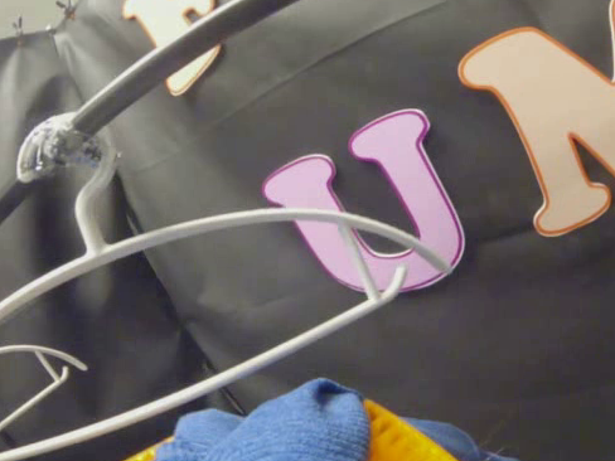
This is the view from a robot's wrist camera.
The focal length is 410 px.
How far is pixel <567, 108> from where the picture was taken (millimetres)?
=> 413 mm.
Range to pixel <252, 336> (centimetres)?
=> 78.3 cm.
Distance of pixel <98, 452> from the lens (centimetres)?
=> 66.4 cm.
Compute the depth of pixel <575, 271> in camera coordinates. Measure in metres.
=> 0.486 m.
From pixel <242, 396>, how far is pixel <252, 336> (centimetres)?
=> 22.5 cm.
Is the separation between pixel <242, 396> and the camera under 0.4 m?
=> No.
